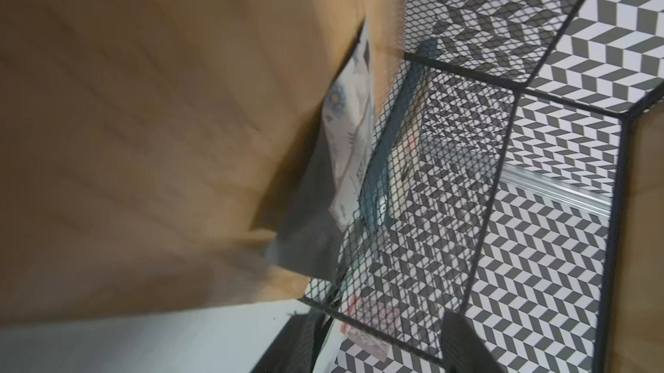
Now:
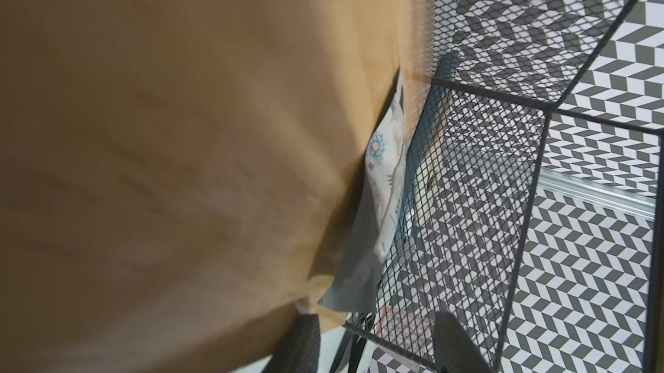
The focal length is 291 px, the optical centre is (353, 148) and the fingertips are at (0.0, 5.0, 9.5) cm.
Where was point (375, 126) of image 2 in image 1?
[335, 75]
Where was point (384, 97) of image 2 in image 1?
[347, 47]
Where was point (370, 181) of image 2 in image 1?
[326, 134]
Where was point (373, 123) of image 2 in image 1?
[333, 72]
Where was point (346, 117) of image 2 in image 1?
[296, 45]
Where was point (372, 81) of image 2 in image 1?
[332, 20]
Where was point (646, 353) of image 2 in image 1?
[599, 342]
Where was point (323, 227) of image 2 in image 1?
[269, 174]
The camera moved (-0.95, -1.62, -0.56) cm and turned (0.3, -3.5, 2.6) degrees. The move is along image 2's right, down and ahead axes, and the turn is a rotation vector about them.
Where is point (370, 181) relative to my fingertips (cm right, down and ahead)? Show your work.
Same point in image 1: (326, 134)
Lens distortion: small
Corrected for the turn = (326, 134) rotated by (-0.3, 3.5, -2.6) degrees = (343, 136)
Disparity in y = 136 - 181 = -45 px
Pixels from centre = 136 - 148 = -12 px
Depth = (focal length * move down - pixels from centre * move ahead) / disparity = (291 * (-1.62) - (-12) * (-0.56)) / (-45) = (-471.42 - 6.72) / (-45) = -478.14 / (-45) = 10.6 cm
Right of the camera = (x - centre x) * depth / focal length = (370 - 353) * 10.6 / 291 = 0.6 cm
Down from the camera = (y - centre y) * depth / focal length = (181 - 148) * 10.6 / 291 = 1.2 cm
Offset = (right, down, depth) - fingertips = (0.6, 1.2, 10.6) - (0.0, 5.0, 9.5) = (0.6, -3.8, 1.1) cm
Between the fingers? no
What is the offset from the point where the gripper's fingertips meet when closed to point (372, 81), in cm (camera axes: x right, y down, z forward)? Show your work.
Same point in image 1: (332, 20)
Lens distortion: small
Corrected for the turn = (332, 20) rotated by (-0.3, 3.5, -2.6) degrees = (344, 23)
Disparity in y = 23 - 81 = -58 px
Pixels from centre = 23 - 148 = -125 px
Depth = (focal length * move down - pixels from centre * move ahead) / disparity = (291 * (-1.62) - (-125) * (-0.56)) / (-58) = (-471.42 - 70) / (-58) = -541.42 / (-58) = 9.3 cm
Right of the camera = (x - centre x) * depth / focal length = (372 - 353) * 9.3 / 291 = 0.6 cm
Down from the camera = (y - centre y) * depth / focal length = (81 - 148) * 9.3 / 291 = -2.1 cm
Offset = (right, down, depth) - fingertips = (0.6, -2.1, 9.3) - (0.0, 5.0, 9.5) = (0.6, -7.1, -0.2) cm
Between the fingers? no
